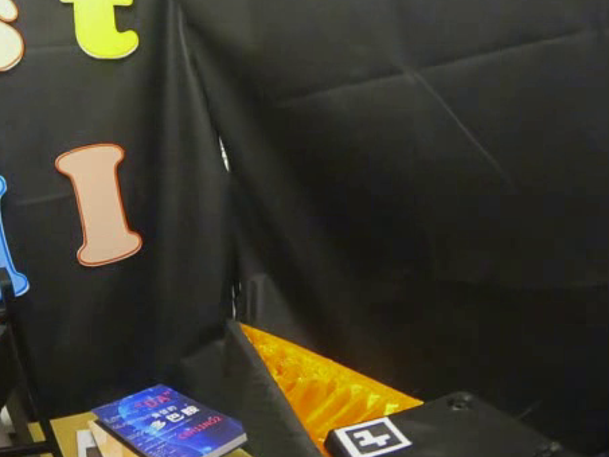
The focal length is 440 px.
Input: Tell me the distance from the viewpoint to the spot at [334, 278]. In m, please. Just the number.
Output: 0.890
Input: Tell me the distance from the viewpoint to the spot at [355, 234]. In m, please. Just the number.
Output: 0.824
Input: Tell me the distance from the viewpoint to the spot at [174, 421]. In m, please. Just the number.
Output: 0.670
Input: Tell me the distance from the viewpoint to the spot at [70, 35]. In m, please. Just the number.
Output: 0.802
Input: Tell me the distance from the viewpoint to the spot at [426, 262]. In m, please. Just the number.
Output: 0.721
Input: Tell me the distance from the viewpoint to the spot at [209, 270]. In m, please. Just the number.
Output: 1.053
